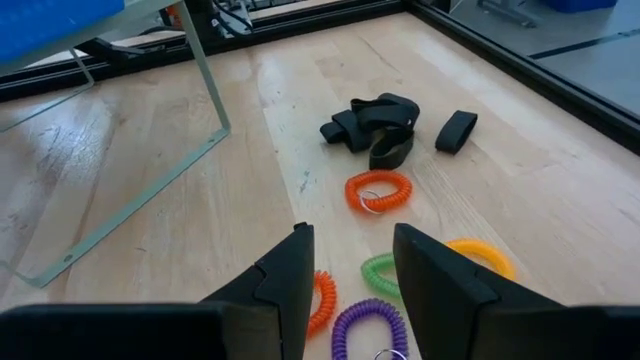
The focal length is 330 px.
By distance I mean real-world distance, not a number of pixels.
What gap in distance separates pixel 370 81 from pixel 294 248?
0.377 m

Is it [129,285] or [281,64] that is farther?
[281,64]

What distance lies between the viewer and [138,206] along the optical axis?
30.1 centimetres

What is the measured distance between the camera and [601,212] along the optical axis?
0.242 m

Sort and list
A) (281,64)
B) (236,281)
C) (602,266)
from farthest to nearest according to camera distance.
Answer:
(281,64) → (602,266) → (236,281)

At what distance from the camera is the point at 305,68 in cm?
46.9

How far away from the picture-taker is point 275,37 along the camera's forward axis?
55.6 cm

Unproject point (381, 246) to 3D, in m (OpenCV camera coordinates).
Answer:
(0.045, 0.048, 0.244)

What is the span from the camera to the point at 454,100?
0.369m

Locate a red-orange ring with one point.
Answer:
(378, 190)

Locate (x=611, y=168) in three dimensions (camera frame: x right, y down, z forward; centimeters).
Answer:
(24.6, -1.2, 27.1)

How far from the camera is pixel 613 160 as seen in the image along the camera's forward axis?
27.7 centimetres

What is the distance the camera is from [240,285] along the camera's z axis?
0.208 feet

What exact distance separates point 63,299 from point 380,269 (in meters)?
0.238

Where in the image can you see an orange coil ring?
(320,298)

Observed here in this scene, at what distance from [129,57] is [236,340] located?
603 mm

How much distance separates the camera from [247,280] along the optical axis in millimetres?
66

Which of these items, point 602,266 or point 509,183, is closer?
point 602,266

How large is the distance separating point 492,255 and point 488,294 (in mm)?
187
